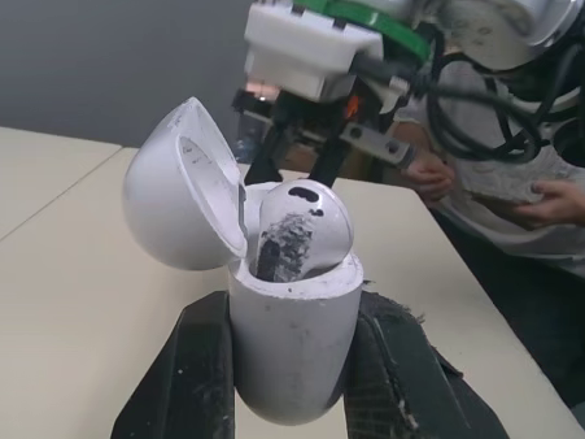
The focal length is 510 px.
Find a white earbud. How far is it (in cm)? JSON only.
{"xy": [305, 239], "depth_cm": 7.3}
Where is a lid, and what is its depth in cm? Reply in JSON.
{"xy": [184, 194], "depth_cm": 7.4}
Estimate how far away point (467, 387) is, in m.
0.067
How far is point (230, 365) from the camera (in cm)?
7.0
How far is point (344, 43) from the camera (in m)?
0.201
